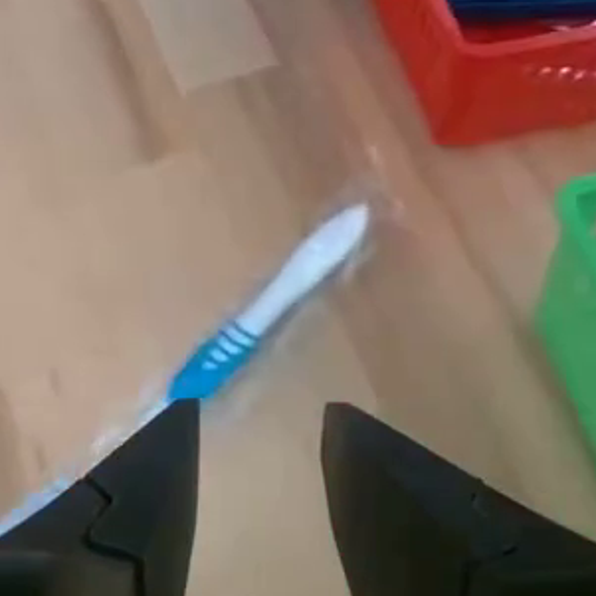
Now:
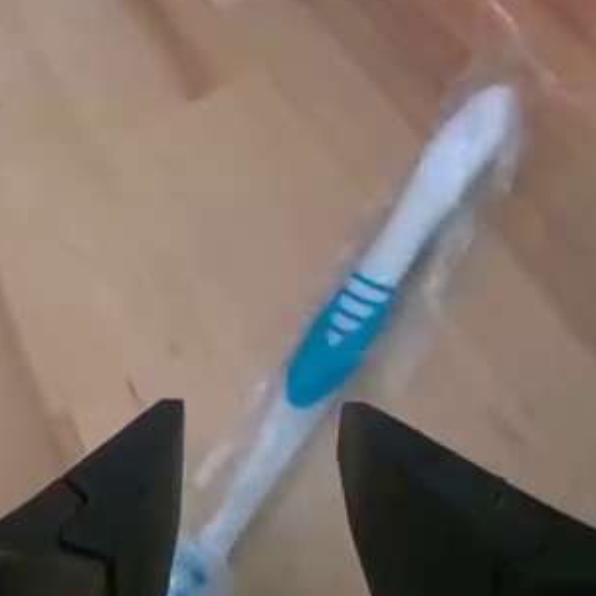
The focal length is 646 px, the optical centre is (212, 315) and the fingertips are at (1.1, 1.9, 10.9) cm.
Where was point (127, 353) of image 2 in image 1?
[59, 348]
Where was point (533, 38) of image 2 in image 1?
[394, 176]
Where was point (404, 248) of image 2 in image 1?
[271, 311]
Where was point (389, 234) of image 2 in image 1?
[263, 299]
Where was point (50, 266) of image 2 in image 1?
[9, 269]
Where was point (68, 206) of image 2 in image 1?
[31, 226]
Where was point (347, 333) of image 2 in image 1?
[218, 363]
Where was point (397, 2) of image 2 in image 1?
[308, 123]
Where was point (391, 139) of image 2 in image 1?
[279, 227]
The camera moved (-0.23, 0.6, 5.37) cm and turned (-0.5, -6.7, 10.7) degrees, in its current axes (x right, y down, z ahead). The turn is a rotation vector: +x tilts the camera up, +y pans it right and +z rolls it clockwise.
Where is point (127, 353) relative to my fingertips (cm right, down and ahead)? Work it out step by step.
Match in image 1: (59, 348)
Lens distortion: small, but the point shifts too little to triangulate reliably
Depth ≈ 15.8 cm
Right of the camera = (x - centre x) * depth / focal length = (127 - 212) * 15.8 / 646 = -2.1 cm
Down from the camera = (y - centre y) * depth / focal length = (353 - 315) * 15.8 / 646 = 0.9 cm
From the fingertips = (right, down, depth) - fingertips = (-2.1, 0.9, 15.8) - (1.1, 1.9, 10.9) = (-3.2, -1.0, 4.9) cm
Between the fingers? no
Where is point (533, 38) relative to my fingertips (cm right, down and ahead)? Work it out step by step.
Match in image 1: (394, 176)
Lens distortion: small
With the camera's turn undone = (394, 176) rotated by (0.5, 6.7, -10.7) degrees = (447, 125)
Disparity in y = 125 - 38 = 87 px
Pixels from centre = 125 - 315 = -190 px
Depth = (focal length * move down - pixels from centre * move ahead) / disparity = (646 * 0.6 - (-190) * 5.37) / 87 = (387.6 - (-1020.3)) / 87 = 1407.9 / 87 = 16.2 cm
Right of the camera ≈ 8.2 cm
Down from the camera ≈ -7.0 cm
From the fingertips = (right, down, depth) - fingertips = (8.2, -7.0, 16.2) - (1.1, 1.9, 10.9) = (7.1, -8.9, 5.3) cm
Between the fingers? no
